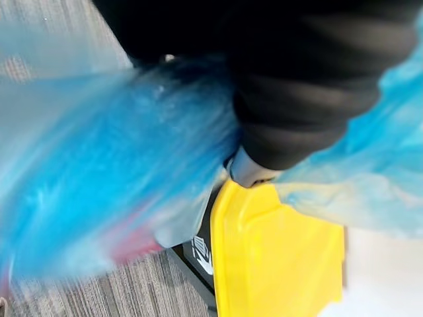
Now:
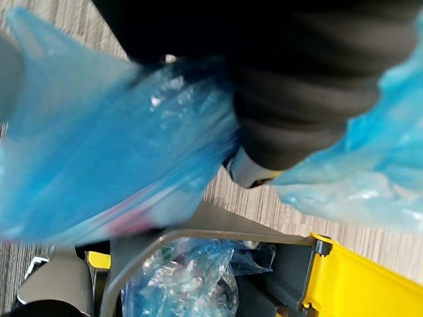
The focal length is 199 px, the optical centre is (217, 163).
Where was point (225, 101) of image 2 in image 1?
on the gripper
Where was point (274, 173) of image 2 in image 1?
on the gripper
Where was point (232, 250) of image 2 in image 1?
hidden
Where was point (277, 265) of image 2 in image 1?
hidden
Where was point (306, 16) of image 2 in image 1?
on the gripper
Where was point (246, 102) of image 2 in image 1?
on the gripper
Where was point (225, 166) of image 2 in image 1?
on the gripper
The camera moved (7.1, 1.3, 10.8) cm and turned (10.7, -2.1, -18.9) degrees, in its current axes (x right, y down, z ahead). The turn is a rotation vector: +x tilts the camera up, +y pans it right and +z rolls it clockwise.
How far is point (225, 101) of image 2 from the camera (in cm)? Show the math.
Match in image 1: it moves with the camera, so can't triangulate
Depth by eye ≈ 8.2 cm
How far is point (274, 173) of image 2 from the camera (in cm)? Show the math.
Match in image 1: it moves with the camera, so can't triangulate
Depth by eye ≈ 8.9 cm
